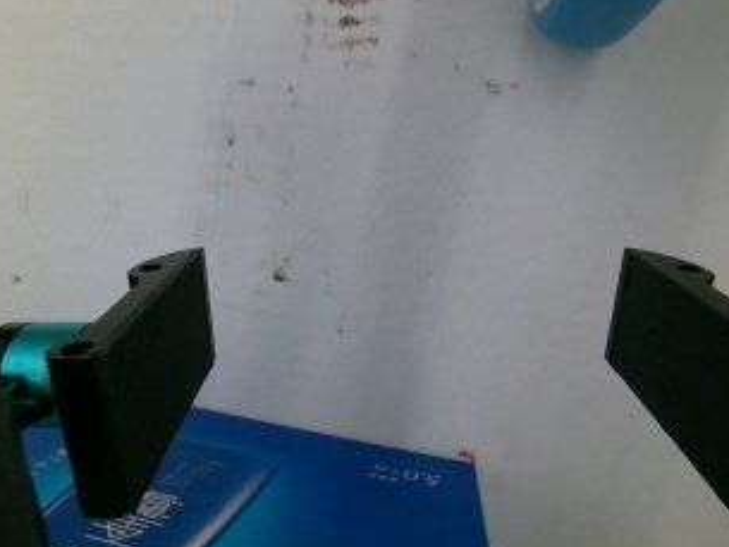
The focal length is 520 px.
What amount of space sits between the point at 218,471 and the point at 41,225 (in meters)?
0.18

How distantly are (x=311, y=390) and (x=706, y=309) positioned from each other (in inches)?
8.68

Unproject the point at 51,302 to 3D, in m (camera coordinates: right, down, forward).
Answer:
(-0.177, 0.016, 0.293)

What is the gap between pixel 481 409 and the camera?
0.873 ft

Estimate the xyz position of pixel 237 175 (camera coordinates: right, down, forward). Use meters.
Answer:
(-0.067, -0.052, 0.275)

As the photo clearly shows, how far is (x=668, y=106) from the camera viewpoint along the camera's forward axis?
9.70 inches

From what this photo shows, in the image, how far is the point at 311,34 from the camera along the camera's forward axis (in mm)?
265

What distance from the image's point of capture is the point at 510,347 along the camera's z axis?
0.26m

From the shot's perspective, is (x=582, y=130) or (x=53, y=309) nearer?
(x=582, y=130)

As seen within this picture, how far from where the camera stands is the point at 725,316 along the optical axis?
7.6 cm

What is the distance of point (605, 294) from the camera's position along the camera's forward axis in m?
0.26

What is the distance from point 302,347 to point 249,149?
0.11m

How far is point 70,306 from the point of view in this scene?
11.48 inches

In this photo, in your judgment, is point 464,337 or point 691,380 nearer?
point 691,380

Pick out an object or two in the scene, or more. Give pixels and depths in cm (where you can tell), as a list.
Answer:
- bottle [586,5]
- box [338,507]: 20.7 cm

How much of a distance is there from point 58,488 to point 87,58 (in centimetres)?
22.1

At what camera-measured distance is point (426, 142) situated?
261 mm

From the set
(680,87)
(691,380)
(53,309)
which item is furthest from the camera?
(53,309)
